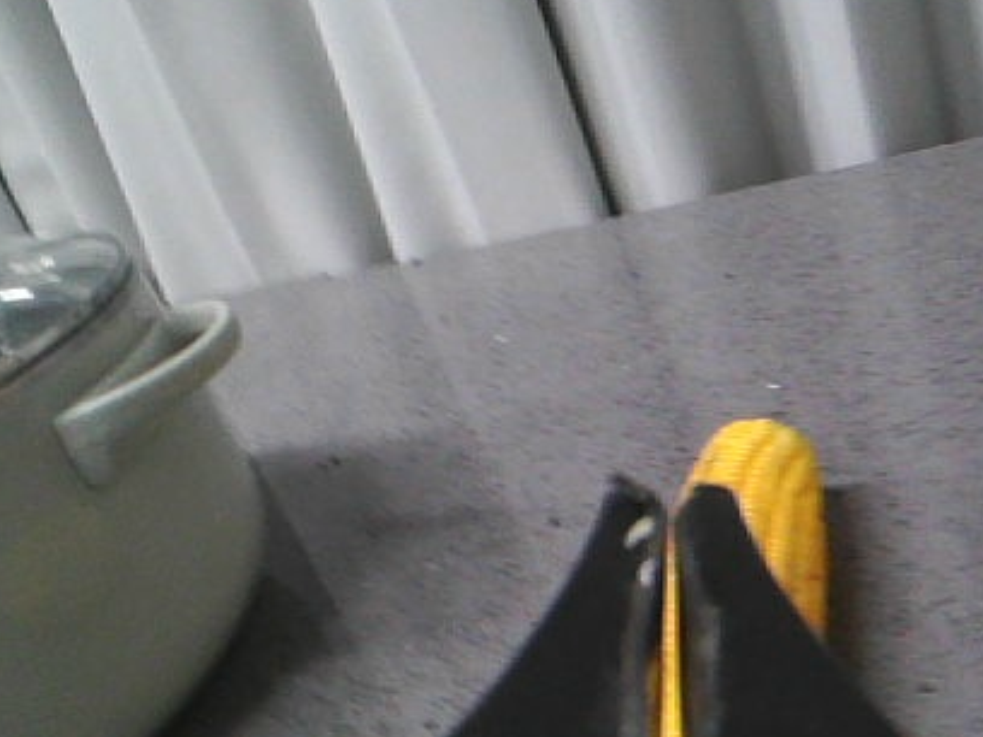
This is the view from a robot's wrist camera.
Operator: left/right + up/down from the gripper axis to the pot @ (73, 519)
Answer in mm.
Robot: The in-plane displacement from the gripper axis to the pot @ (73, 519) amounts to 171 mm to the left and 127 mm down.
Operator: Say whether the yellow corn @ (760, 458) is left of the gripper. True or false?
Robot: false
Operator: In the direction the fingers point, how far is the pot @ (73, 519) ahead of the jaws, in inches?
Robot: To be level with the pot @ (73, 519), the gripper must still advance 8.0 in.
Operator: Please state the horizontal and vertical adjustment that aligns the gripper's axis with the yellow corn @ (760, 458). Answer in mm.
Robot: To line the gripper up with the yellow corn @ (760, 458) in its own frame, it should move 32 mm to the right and 120 mm down.
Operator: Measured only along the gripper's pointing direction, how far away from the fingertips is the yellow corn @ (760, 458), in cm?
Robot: Along the gripper's pointing direction, the yellow corn @ (760, 458) lies ahead of the fingertips by 22.3 cm.
